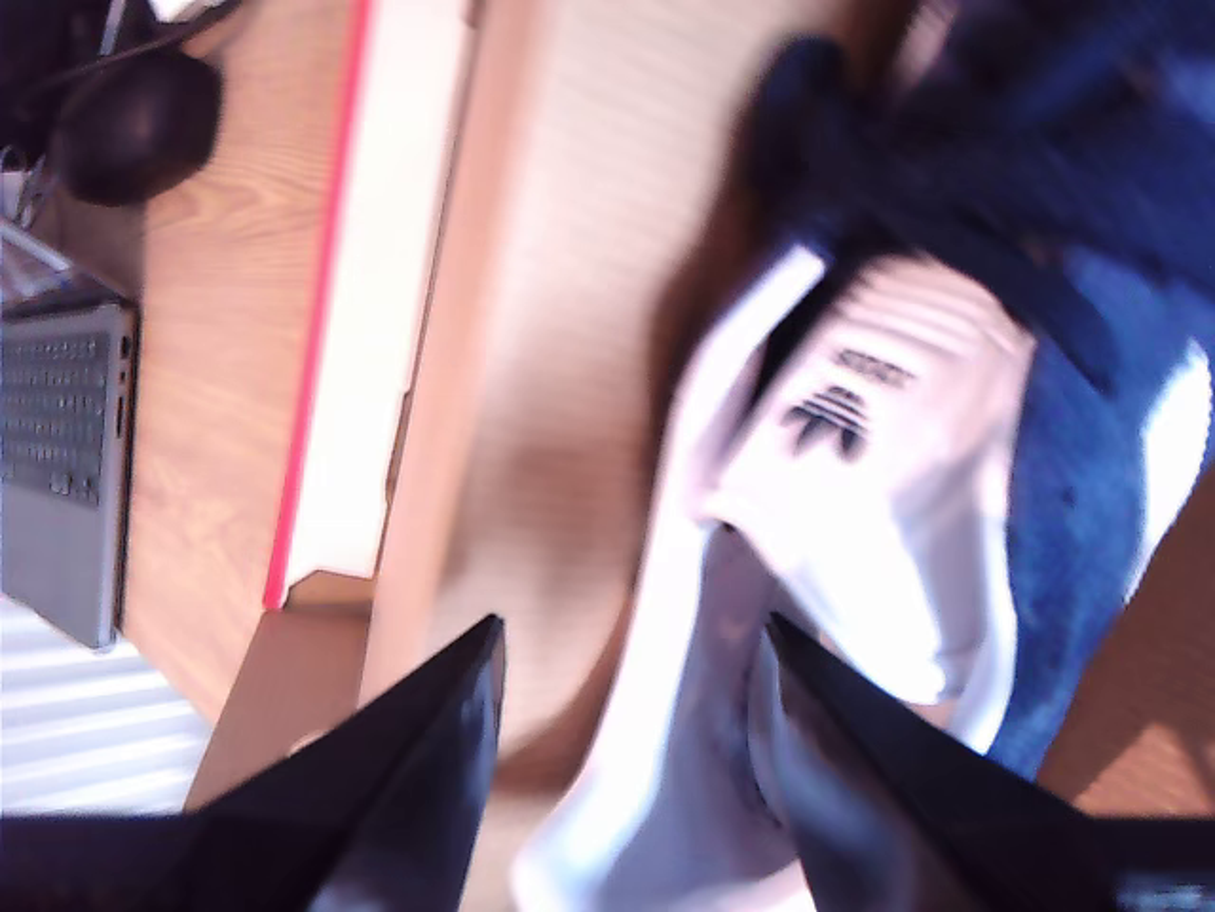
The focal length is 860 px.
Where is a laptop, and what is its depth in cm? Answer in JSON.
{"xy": [67, 458], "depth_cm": 64.9}
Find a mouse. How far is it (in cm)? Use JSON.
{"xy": [133, 124], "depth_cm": 49.2}
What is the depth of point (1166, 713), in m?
0.17
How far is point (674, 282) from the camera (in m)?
0.16
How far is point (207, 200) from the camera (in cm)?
50.4
